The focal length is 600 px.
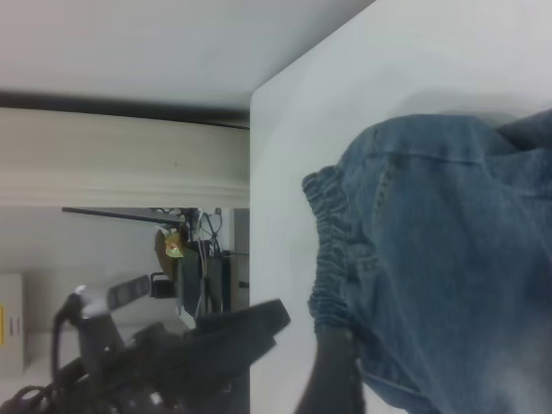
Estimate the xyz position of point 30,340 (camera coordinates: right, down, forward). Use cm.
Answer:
(-147.8, 80.2, 367.7)

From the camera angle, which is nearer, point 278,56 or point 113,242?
point 278,56

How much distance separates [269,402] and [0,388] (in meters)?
3.242

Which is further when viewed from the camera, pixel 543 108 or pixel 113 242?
pixel 113 242

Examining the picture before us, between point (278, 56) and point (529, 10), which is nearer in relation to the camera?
point (529, 10)

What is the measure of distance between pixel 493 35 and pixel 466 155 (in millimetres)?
78

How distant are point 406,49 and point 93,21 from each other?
1.115 feet

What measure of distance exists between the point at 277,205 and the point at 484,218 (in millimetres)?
498

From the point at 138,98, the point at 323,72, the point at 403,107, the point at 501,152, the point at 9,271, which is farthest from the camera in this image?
the point at 9,271

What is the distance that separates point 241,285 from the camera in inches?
70.86

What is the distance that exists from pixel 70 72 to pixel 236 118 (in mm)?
355

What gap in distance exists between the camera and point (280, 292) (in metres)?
0.798

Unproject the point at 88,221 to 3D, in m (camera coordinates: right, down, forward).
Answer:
(-1.152, 0.092, 3.742)

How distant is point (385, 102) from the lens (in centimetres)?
49.3

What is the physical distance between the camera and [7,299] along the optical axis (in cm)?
356.5

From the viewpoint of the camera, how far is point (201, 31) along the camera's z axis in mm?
651

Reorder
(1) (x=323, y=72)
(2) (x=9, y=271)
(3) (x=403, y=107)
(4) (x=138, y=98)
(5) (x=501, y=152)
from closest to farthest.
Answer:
(5) (x=501, y=152), (3) (x=403, y=107), (1) (x=323, y=72), (4) (x=138, y=98), (2) (x=9, y=271)

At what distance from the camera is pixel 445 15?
0.406 meters

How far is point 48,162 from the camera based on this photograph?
92.4 centimetres

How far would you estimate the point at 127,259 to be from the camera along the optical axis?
383.7 centimetres

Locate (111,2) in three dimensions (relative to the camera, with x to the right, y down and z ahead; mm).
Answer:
(-155, -193, 575)

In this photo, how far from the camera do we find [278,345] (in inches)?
31.82

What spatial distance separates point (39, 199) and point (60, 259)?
2951 mm
